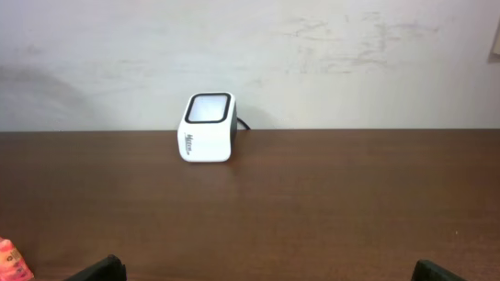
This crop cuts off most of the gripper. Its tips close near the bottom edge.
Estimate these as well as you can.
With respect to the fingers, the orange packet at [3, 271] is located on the left.
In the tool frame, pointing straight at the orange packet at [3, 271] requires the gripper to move down.
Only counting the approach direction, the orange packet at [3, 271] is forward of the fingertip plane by 14.1 centimeters.
